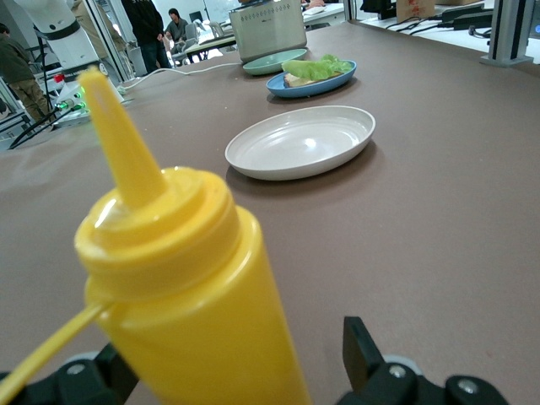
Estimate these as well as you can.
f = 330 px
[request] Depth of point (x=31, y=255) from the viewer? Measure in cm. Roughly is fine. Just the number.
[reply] 38
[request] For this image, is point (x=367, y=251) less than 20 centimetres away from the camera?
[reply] No
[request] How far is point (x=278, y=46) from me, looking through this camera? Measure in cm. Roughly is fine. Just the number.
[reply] 114
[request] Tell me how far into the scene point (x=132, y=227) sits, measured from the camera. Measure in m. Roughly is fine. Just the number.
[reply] 0.07
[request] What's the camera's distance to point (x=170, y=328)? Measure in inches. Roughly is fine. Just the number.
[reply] 3
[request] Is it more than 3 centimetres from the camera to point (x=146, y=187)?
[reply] Yes
